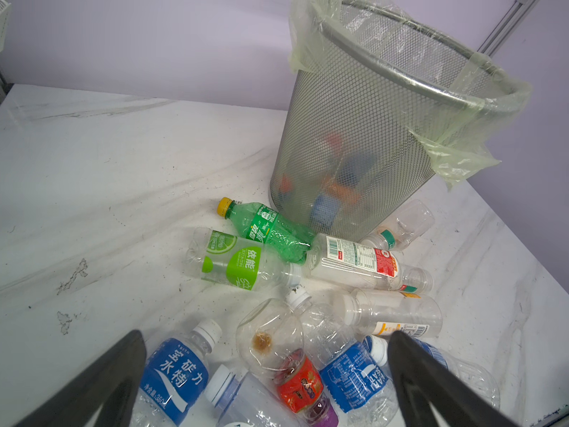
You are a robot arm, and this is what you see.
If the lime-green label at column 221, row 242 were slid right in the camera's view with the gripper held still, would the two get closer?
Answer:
yes
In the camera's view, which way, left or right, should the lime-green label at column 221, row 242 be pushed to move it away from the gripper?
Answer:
left
